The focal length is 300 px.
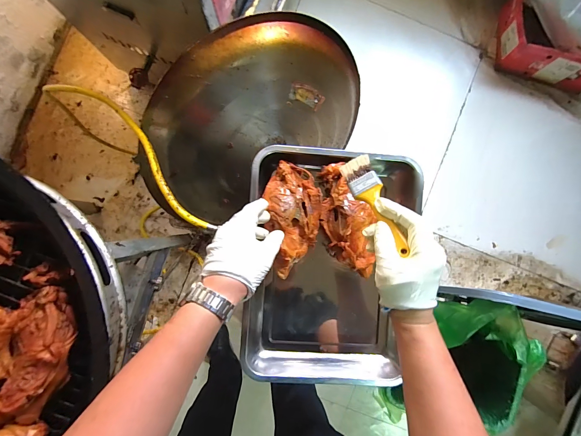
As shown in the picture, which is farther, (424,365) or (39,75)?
(39,75)

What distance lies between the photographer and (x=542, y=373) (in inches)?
36.63

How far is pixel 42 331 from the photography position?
447 mm

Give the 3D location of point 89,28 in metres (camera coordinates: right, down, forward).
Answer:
(-0.621, -0.586, 0.930)

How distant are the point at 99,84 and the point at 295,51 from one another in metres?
0.905

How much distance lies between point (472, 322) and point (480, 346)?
377 millimetres

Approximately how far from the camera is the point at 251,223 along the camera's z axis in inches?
16.16

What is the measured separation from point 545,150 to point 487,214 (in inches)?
14.52

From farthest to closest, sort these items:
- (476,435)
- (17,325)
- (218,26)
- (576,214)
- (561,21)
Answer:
1. (576,214)
2. (561,21)
3. (218,26)
4. (17,325)
5. (476,435)

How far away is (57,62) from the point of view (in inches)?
45.98

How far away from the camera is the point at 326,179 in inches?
20.30

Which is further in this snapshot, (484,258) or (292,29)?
(484,258)

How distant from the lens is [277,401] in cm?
84.1

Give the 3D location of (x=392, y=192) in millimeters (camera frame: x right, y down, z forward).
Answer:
(186, -46, 547)

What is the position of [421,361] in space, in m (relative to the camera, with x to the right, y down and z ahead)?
(0.152, 0.167, 0.349)

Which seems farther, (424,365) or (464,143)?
(464,143)

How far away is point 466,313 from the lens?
64.0cm

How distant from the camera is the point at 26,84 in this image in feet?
3.603

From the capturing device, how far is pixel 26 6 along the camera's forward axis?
3.285 ft

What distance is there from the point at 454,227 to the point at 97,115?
150.0 cm

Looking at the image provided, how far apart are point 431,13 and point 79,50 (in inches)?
56.78

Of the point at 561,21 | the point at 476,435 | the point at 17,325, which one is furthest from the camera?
the point at 561,21

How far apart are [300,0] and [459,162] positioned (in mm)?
925
